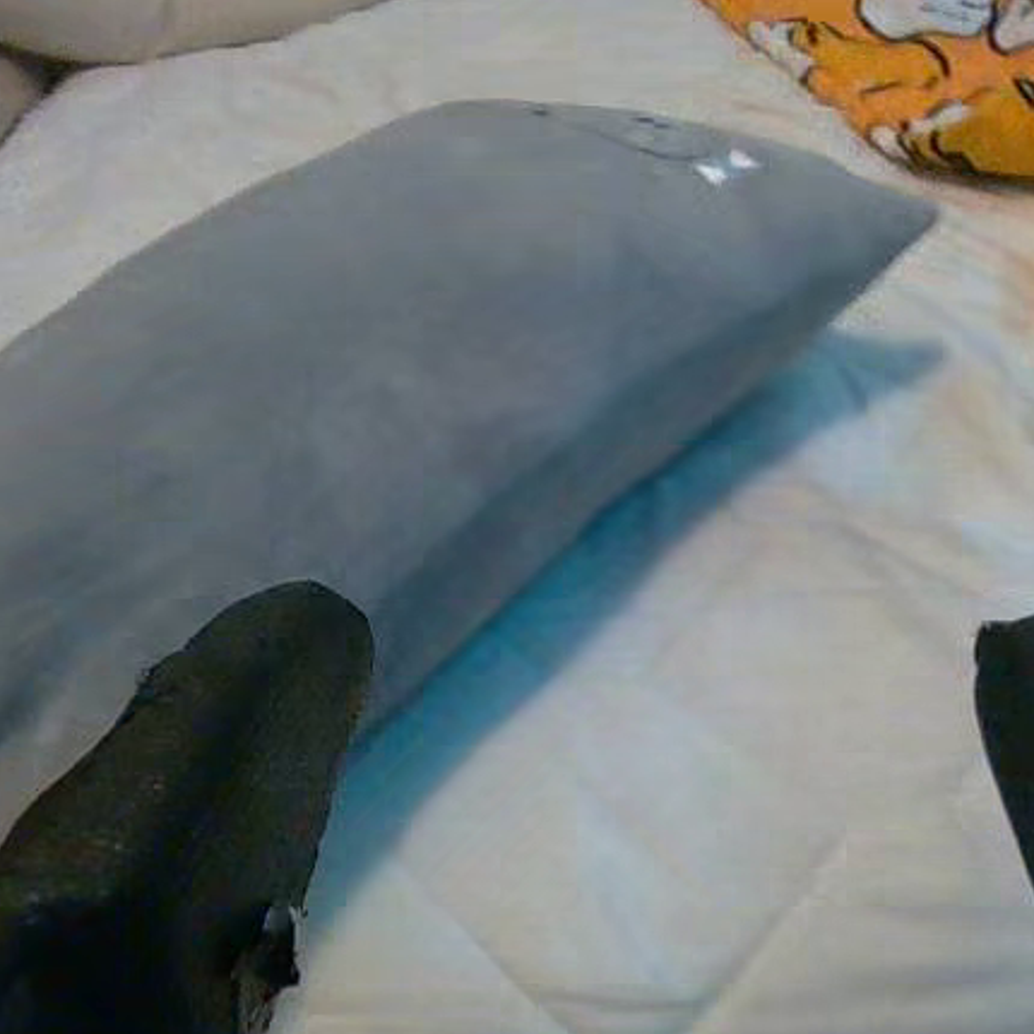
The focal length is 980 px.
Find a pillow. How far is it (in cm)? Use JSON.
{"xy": [388, 373], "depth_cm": 29.9}
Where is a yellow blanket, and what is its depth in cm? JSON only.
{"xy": [953, 73], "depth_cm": 65.0}
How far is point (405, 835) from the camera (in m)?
0.34
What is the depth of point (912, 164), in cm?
59.0
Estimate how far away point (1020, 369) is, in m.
0.45
